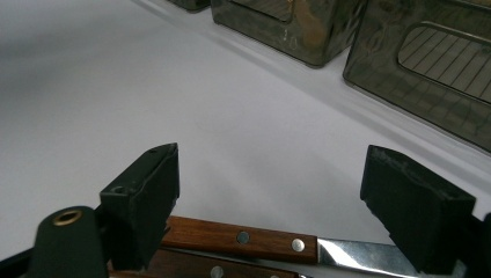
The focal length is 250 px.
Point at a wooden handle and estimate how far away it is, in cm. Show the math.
Position in the image: (195, 234)
Edges: (170, 231), (317, 249)
Size in pixels = √((317 − 170)² + (249 − 231)²) = 148 px
Actual size ≈ 7.3 cm
Distance = focal length × actual size ÷ size in pixels = 250 × 7.3 ÷ 148 = 12.3 cm
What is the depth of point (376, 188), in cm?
9.1
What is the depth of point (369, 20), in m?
0.17
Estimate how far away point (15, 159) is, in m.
0.17
